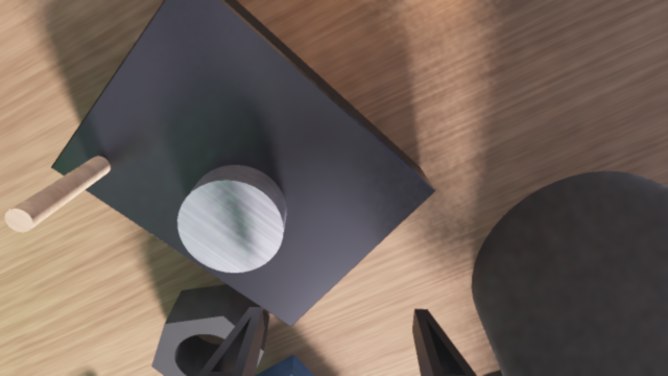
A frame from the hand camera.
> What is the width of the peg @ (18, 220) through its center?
5 mm
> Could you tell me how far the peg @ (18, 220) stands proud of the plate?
30 mm
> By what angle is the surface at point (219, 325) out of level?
0 deg
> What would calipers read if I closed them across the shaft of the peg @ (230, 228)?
25 mm
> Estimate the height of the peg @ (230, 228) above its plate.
10 mm
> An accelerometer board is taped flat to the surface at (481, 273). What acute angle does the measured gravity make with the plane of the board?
4 deg
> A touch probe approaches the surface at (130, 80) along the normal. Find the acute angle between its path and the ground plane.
90 deg
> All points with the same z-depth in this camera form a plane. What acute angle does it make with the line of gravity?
67 deg
